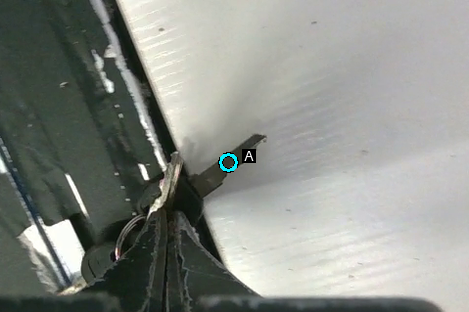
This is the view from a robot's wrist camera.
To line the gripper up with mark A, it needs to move 2 cm to the right.
